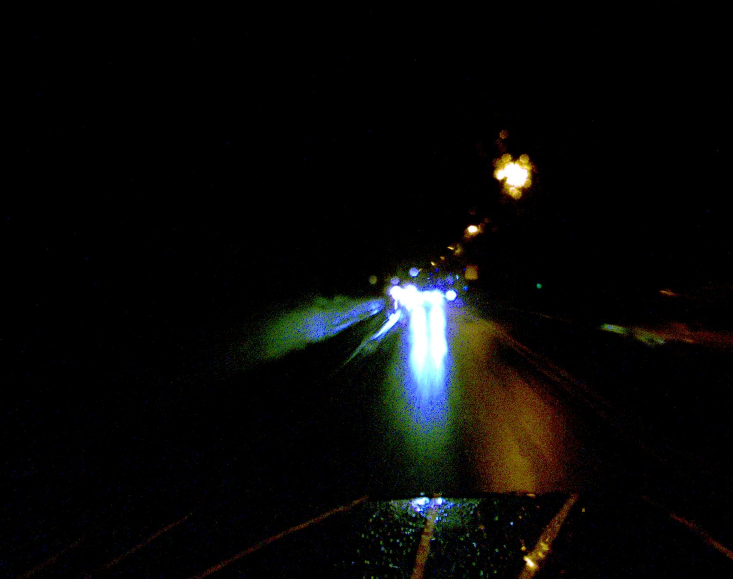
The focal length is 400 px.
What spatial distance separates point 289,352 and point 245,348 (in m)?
1.93

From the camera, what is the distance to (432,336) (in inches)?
511

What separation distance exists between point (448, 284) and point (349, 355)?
162ft

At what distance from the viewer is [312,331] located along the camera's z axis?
10.4m

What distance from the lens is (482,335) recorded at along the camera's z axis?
13015mm

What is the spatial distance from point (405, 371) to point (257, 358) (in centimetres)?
270

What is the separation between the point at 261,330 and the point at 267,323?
0.36 m

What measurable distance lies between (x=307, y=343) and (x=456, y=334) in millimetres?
5797

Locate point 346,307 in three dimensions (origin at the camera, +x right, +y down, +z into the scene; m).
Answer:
(-0.68, 0.65, 14.92)

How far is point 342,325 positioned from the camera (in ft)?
45.1

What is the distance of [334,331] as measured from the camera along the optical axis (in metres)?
12.5

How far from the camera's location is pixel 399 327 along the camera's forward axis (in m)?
17.0

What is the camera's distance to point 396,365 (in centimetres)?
868

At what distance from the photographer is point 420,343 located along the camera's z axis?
11.8m

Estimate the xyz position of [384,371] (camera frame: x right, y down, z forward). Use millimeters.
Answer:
(379, 1639, 8164)

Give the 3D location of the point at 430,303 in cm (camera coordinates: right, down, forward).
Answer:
(517, 114, 3238)

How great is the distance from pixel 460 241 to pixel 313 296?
60.6 feet

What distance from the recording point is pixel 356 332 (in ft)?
46.0
